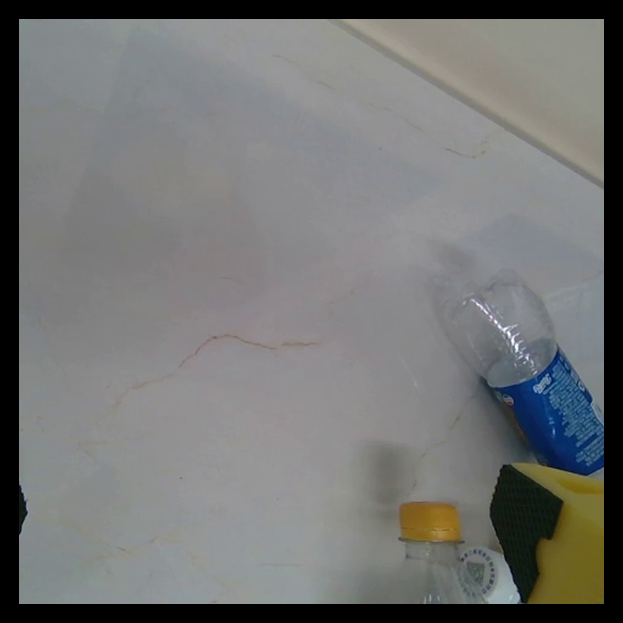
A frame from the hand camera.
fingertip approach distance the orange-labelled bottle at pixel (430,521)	10.2 cm
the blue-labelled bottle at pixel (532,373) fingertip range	28.1 cm
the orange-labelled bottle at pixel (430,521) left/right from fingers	9.1 cm right
